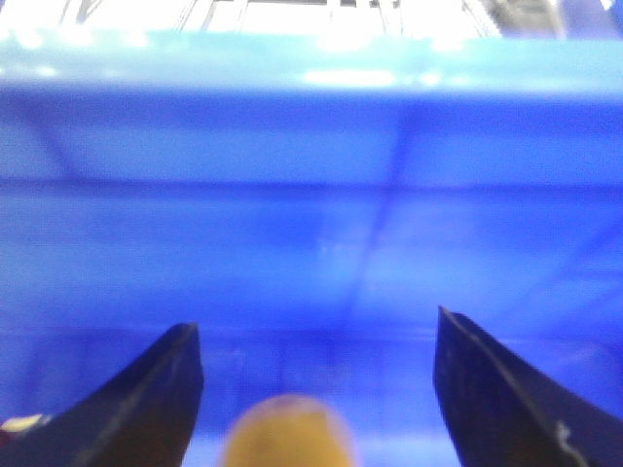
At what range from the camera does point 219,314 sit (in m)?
0.206

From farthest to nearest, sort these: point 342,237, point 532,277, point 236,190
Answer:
point 532,277
point 342,237
point 236,190

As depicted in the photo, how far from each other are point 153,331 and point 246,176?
0.139 m

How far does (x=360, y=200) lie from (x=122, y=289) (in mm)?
103

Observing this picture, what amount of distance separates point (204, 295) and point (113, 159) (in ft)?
0.287

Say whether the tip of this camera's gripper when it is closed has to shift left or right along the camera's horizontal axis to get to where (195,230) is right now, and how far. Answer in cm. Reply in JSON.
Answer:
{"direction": "left", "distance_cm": 3.5}

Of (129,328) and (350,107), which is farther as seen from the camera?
(129,328)

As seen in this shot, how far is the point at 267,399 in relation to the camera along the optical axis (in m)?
0.215

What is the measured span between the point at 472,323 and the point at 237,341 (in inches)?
5.56

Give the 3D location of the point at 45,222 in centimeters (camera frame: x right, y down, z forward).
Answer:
(-7.2, 0.0, 13.3)

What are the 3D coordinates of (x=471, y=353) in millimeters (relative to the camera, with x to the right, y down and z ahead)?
(32, 25, 93)

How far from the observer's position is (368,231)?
5.48 inches

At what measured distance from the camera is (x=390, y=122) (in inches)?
3.87

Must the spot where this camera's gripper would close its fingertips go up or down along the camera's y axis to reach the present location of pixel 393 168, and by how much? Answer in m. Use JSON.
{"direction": "up", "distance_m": 0.045}

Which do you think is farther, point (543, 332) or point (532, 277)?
point (543, 332)

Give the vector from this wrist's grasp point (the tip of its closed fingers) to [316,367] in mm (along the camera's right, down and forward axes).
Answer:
(1, 35, 106)

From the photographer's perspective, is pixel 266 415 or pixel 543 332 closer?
pixel 266 415

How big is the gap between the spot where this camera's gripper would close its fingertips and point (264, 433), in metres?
0.038

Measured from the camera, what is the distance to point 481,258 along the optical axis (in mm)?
157

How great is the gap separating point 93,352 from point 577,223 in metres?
0.201

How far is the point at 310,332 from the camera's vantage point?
22.9 centimetres

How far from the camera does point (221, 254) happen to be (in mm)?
152

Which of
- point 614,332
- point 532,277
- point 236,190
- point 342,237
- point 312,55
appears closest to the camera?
point 312,55

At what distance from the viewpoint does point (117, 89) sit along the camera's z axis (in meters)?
0.090

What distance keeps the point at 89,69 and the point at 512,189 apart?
9.9 centimetres

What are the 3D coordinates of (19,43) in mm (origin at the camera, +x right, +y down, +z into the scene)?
(-54, -33, 90)

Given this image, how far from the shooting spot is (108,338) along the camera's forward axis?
0.222m
